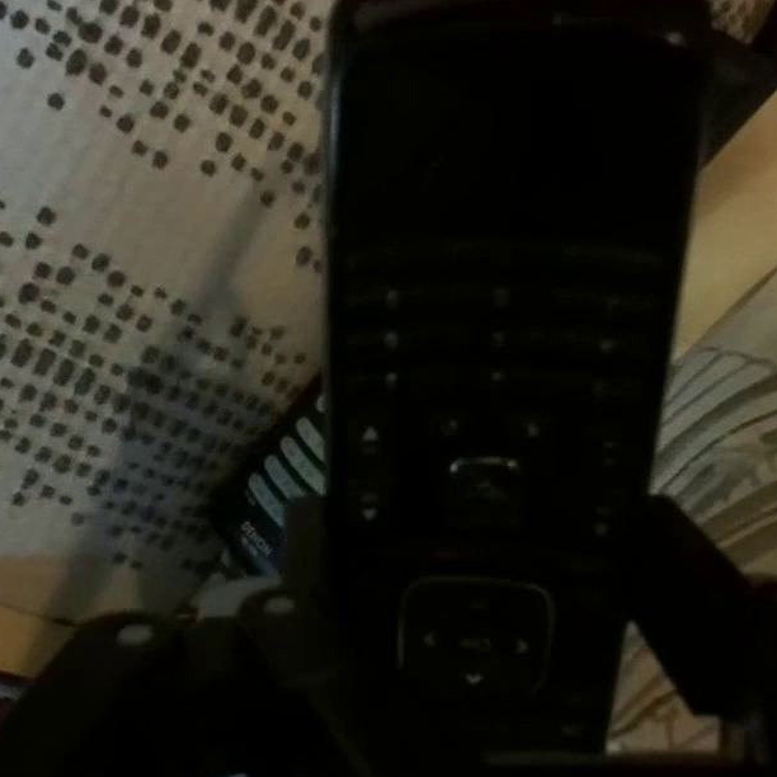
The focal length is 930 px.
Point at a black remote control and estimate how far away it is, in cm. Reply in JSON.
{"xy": [513, 128], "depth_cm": 13.1}
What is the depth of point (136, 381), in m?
0.296
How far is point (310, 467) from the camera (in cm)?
30.3
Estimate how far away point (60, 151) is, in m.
0.275
